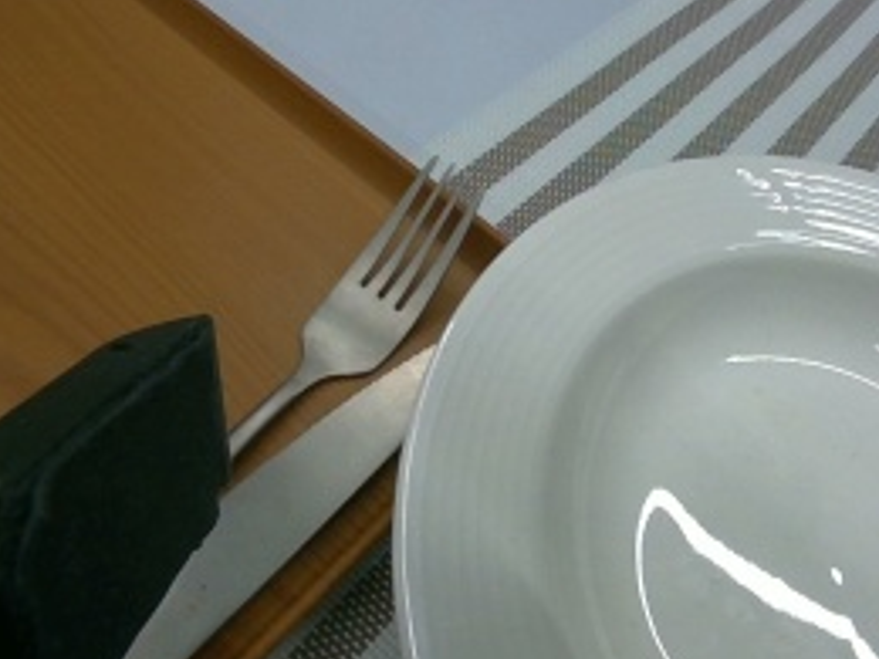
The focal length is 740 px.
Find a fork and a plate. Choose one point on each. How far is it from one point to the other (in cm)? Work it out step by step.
Fork: at (360, 322), depth ~ 19.2 cm
Plate: at (687, 532), depth ~ 17.2 cm
Difference across the image ~ 9.4 cm
Depth difference = 19.2 - 17.2 = 2.0 cm
Total distance = sqrt(difference across the image**2 + depth difference**2) = sqrt(9.4**2 + 2.0**2) = 9.6 cm
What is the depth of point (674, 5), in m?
0.308
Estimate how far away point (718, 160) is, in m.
0.205
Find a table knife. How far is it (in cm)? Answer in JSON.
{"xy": [275, 508], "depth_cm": 16.0}
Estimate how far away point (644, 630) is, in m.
0.158
